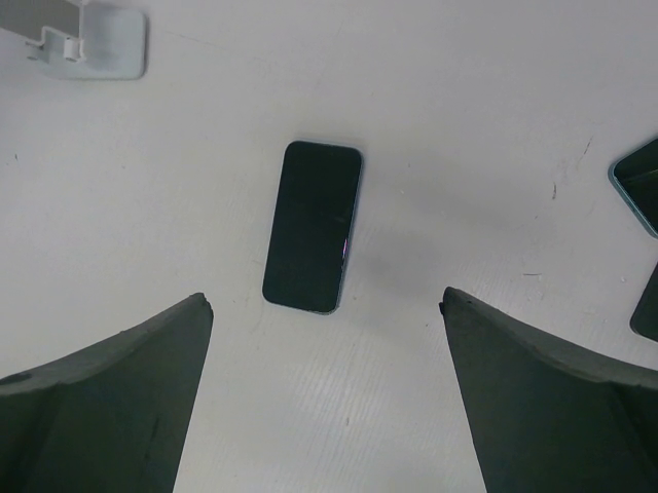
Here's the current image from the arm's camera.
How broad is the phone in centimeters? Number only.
7.0
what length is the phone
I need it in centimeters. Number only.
14.6
